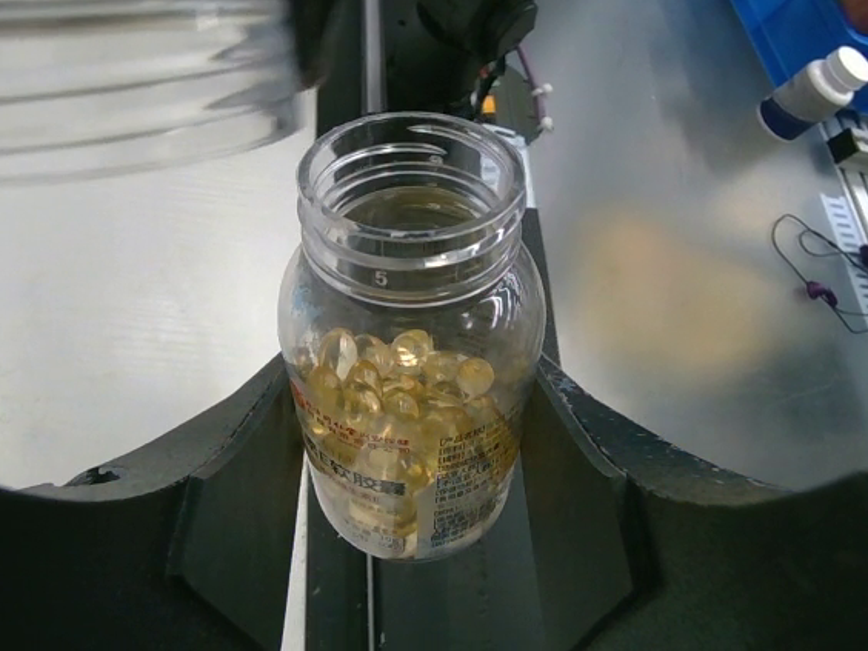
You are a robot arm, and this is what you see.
How far should the jaws open to grab the small cap located at 847,68? (Unit: centimetres) No need to be exact. Answer in a sentence.
=> I'd estimate 4 centimetres.
For my lab report, what is the width of the bottle located at 821,90? (Unit: centimetres) No need to be exact. Tell me briefly.
=> Around 5 centimetres, I'd say.
Say the depth of the small cap located at 847,68. (Unit: centimetres) No need to be exact. Answer in a sentence.
=> The small cap located at 847,68 sits about 53 centimetres away.
